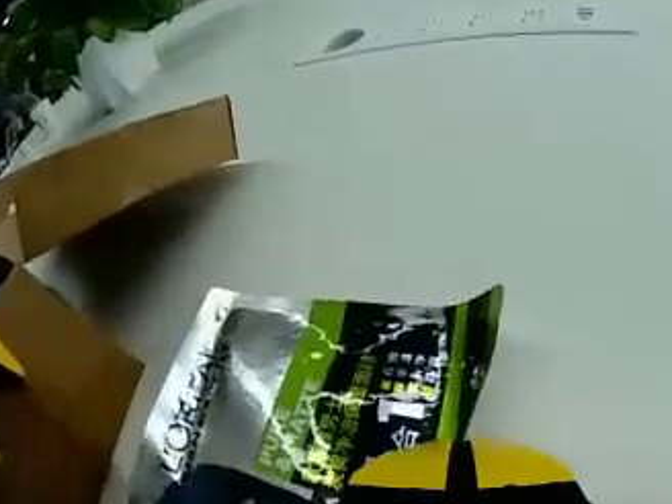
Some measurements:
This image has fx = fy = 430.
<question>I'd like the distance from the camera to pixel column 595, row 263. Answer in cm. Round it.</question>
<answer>14 cm, roughly.</answer>
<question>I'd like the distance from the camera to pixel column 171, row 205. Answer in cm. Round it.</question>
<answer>30 cm, roughly.</answer>
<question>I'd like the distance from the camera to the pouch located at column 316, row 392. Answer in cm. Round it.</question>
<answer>16 cm, roughly.</answer>
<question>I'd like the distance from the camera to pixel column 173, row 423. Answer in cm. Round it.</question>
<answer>18 cm, roughly.</answer>
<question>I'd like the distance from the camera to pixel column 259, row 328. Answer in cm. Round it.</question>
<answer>19 cm, roughly.</answer>
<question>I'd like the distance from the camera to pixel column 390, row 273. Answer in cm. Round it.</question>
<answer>18 cm, roughly.</answer>
